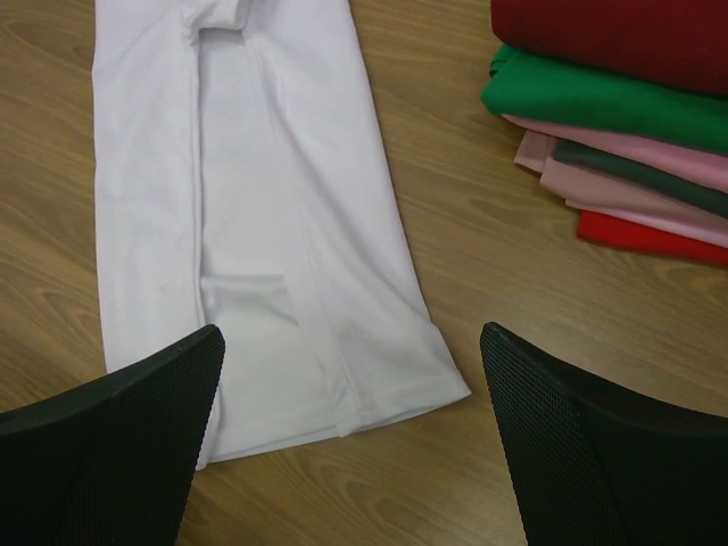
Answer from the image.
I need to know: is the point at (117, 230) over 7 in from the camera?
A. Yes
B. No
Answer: A
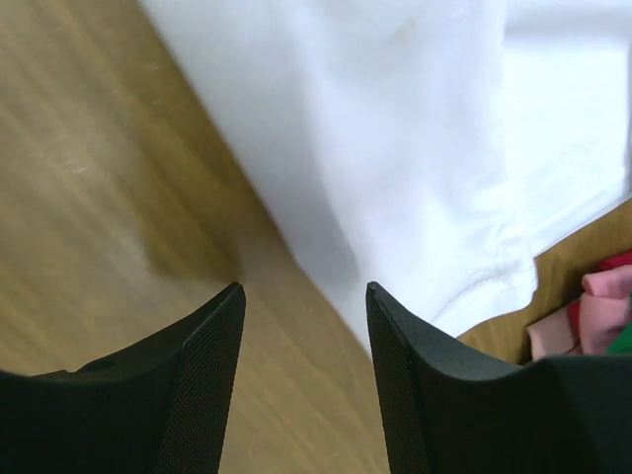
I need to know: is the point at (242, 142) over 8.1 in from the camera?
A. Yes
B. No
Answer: B
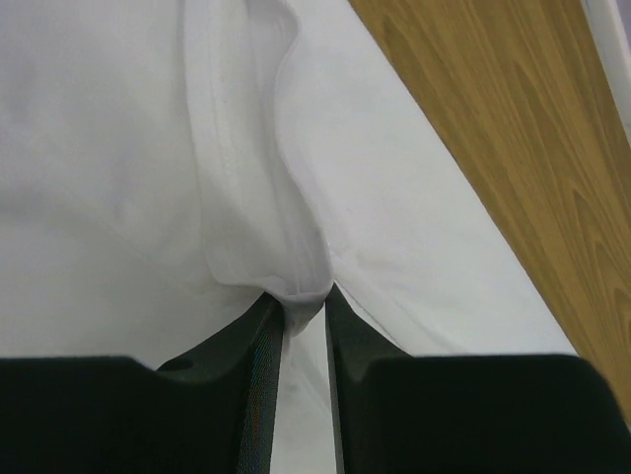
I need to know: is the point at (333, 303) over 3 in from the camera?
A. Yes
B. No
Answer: A
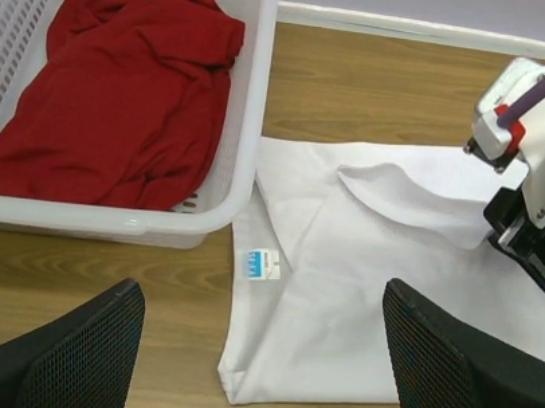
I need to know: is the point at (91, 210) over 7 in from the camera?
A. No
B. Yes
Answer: B
